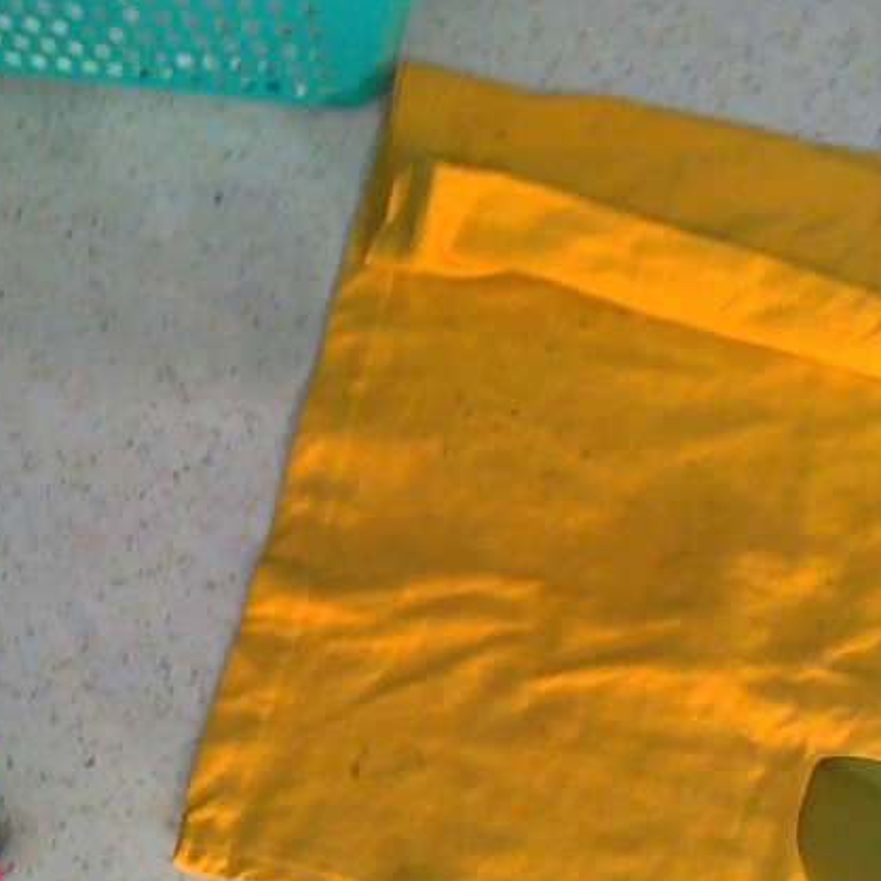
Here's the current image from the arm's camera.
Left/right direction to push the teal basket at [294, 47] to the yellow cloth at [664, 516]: right.
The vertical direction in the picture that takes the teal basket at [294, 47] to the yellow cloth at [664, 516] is down.
